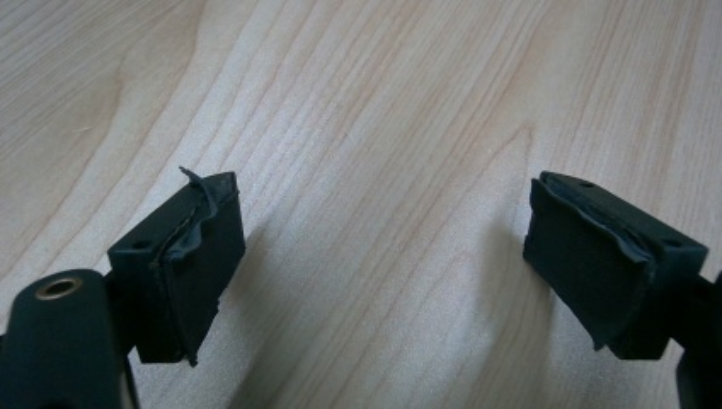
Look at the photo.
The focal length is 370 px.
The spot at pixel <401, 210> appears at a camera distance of 10.5 centimetres.
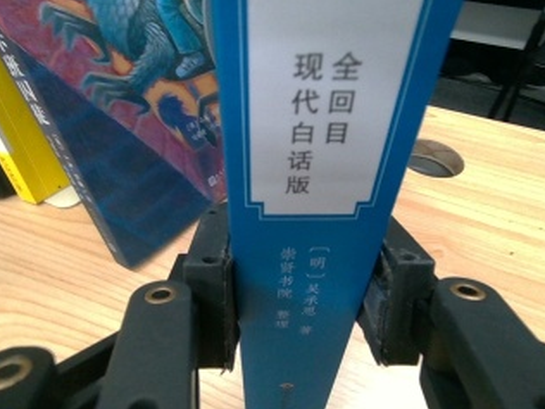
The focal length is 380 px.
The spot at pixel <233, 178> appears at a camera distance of 6.1 centimetres.
